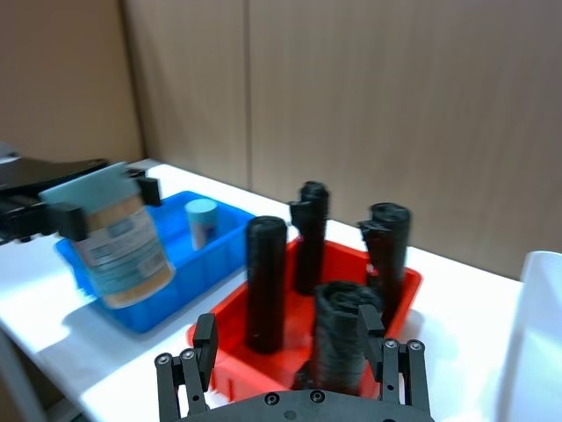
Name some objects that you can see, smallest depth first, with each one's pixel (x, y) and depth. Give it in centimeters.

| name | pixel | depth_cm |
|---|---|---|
| black plastic-wrapped cylinder | [336, 363] | 25.1 |
| red plastic bin | [239, 373] | 29.8 |
| black plastic-wrapped cylinder | [265, 236] | 33.0 |
| black plastic-wrapped cylinder | [385, 236] | 36.6 |
| white plastic container | [531, 386] | 37.4 |
| black plastic-wrapped cylinder | [309, 214] | 42.9 |
| blue plastic bin | [198, 271] | 46.7 |

